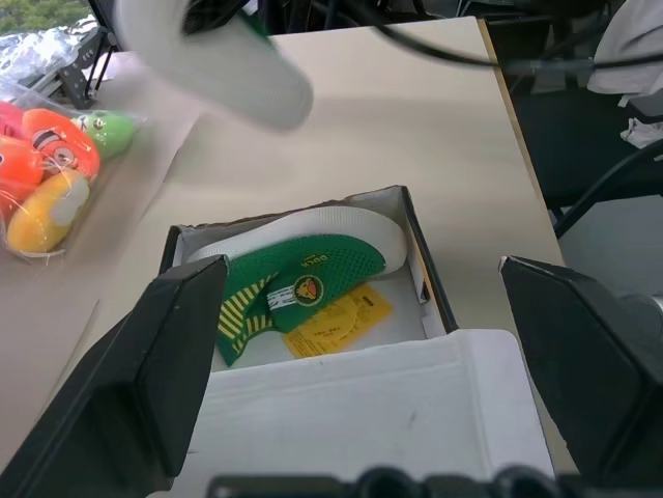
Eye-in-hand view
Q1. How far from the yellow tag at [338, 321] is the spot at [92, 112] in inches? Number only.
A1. 15.3

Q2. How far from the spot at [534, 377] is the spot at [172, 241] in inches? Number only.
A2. 10.9

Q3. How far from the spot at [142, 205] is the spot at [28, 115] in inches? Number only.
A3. 5.6

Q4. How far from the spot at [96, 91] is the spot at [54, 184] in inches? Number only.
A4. 9.3

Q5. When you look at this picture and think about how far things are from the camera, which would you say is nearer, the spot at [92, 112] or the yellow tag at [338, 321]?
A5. yellow tag at [338, 321]

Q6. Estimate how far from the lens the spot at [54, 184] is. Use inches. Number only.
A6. 14.8

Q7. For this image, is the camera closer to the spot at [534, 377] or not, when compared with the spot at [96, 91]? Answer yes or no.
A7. Yes.

